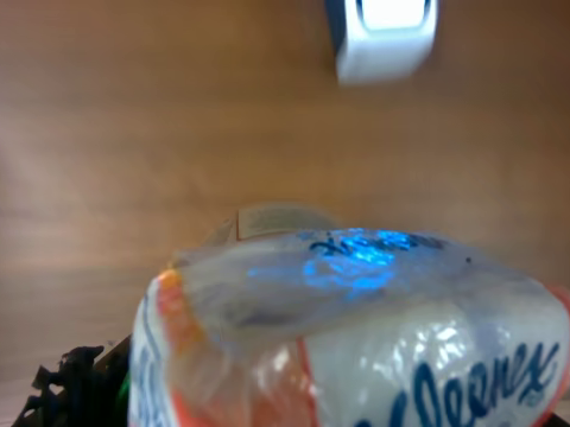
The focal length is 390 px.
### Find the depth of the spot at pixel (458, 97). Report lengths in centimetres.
41.1 centimetres

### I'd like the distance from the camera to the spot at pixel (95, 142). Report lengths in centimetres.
34.5 centimetres

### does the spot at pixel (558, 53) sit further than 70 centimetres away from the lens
No

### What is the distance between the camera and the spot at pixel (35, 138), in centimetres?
33.7 centimetres

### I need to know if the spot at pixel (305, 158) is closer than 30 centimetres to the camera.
No

